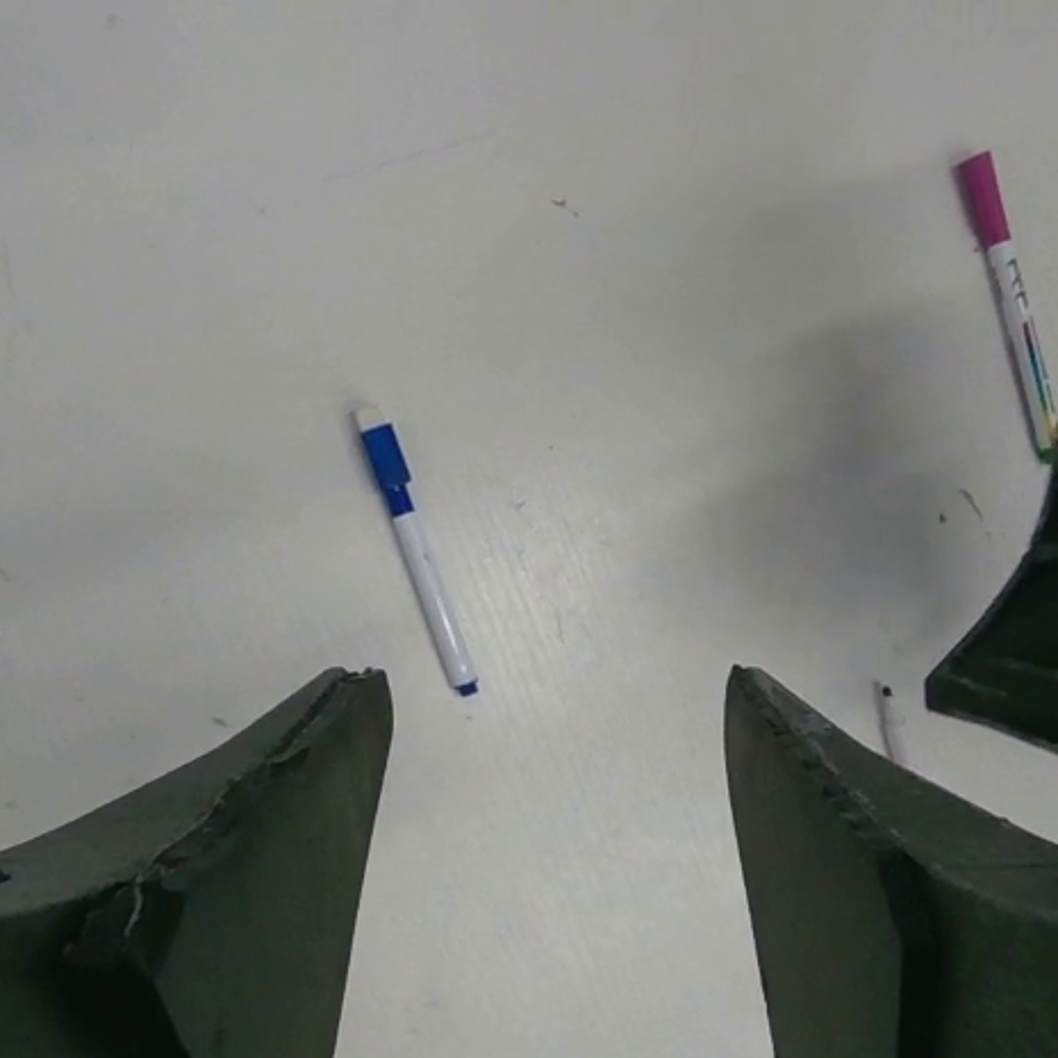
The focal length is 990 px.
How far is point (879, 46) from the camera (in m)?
0.426
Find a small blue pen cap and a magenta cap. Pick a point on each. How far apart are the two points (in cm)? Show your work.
Small blue pen cap: at (376, 433), depth ≈ 35.8 cm
Magenta cap: at (972, 171), depth ≈ 42.7 cm
Offset in the image plane ≈ 27.5 cm
Depth offset = 42.7 - 35.8 = 6.9 cm
Distance = √(offset in the image plane² + depth offset²) = √(27.5² + 6.9²) = 28.4 cm
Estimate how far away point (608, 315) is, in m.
0.392
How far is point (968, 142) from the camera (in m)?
0.434
